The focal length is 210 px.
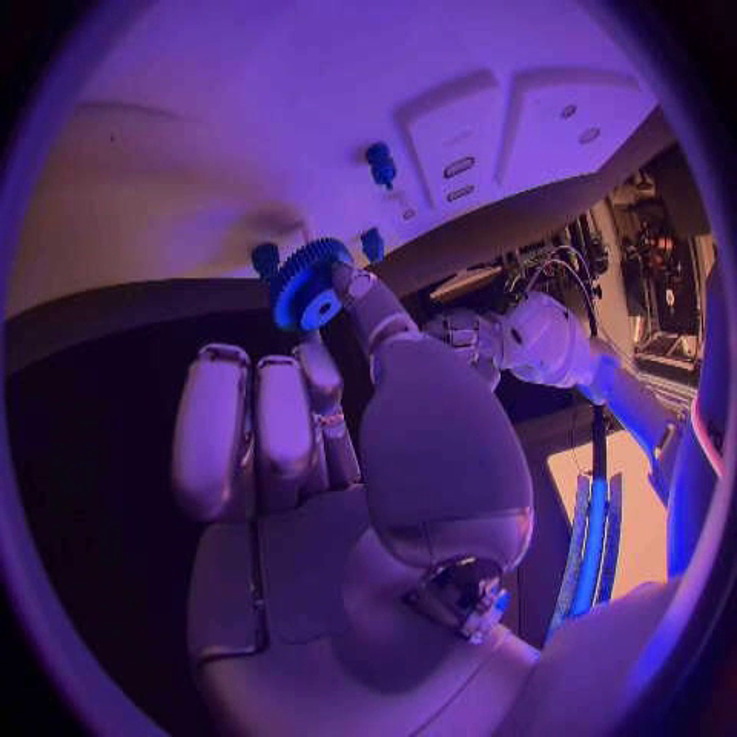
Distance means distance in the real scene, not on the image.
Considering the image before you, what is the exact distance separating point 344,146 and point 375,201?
6.2 cm

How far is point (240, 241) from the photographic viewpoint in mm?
124

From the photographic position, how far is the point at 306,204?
0.12 metres

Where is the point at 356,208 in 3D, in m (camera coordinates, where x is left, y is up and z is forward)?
(0.003, 0.099, 0.143)

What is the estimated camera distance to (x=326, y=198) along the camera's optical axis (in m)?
0.12

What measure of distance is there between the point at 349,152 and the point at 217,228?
0.286 ft

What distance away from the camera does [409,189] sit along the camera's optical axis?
0.14 metres

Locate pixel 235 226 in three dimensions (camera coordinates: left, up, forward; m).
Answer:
(0.081, 0.073, 0.108)

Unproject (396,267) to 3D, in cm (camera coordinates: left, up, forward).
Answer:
(-6.1, 13.6, 33.7)

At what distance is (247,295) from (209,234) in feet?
0.43

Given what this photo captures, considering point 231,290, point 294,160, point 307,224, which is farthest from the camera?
point 231,290

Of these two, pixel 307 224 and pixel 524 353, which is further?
pixel 524 353

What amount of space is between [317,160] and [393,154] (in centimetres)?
4.6

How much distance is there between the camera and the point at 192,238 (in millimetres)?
95

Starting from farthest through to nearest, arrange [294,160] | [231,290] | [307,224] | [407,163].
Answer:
[231,290] > [307,224] > [407,163] > [294,160]

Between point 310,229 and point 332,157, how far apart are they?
0.06 metres

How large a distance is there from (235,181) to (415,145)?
0.316 ft

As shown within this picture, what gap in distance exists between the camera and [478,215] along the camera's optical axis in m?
0.21

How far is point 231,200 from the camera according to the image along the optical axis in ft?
0.28

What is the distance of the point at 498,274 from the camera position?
1293 millimetres

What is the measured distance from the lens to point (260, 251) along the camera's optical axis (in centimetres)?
13.9

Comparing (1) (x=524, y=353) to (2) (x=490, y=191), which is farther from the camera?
(1) (x=524, y=353)

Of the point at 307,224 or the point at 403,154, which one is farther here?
the point at 307,224
